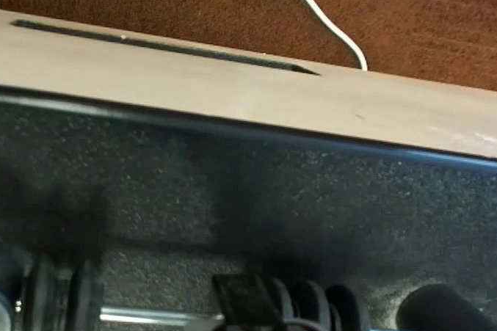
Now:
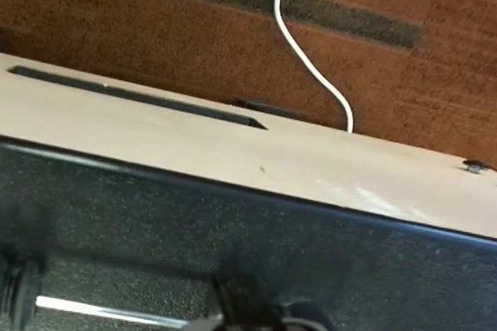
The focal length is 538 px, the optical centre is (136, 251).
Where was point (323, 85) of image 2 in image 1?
[334, 33]
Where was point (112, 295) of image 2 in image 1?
[189, 295]
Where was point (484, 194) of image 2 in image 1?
out of view
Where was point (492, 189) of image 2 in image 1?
out of view
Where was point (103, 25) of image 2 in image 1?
out of view
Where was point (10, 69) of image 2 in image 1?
[13, 22]
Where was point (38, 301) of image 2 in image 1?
[102, 314]
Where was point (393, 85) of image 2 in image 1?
[408, 28]
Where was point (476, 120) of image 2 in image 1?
out of view
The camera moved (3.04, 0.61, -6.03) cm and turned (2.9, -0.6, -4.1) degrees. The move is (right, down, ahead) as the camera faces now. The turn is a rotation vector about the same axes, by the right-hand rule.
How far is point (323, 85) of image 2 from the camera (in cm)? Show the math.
Match in image 1: (334, 33)
Lens distortion: small
Without the rotation = (334, 33) rotated by (-2.9, 0.6, 4.1) degrees = (351, 78)
Shift in x = 351 − 323 = 28 px
Pixels from centre = 351 − 136 = 215 px
Depth = (focal length × move right − pixels from centre × move ahead) ÷ shift = (538 × 3.04 − 215 × (-6.03)) ÷ 28 = (1635.52 − (-1296.45)) ÷ 28 = 2931.97 ÷ 28 = 104.7 cm
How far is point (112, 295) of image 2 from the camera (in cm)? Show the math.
Match in image 1: (189, 295)
Lens distortion: small
Without the rotation = (189, 295) rotated by (-2.9, 0.6, 4.1) degrees = (191, 327)
Shift in x = 191 − 112 = 79 px
Pixels from centre = 191 − 136 = 55 px
Depth = (focal length × move right − pixels from centre × move ahead) ÷ shift = (538 × 3.04 − 55 × (-6.03)) ÷ 79 = (1635.52 − (-331.65)) ÷ 79 = 1967.17 ÷ 79 = 24.9 cm
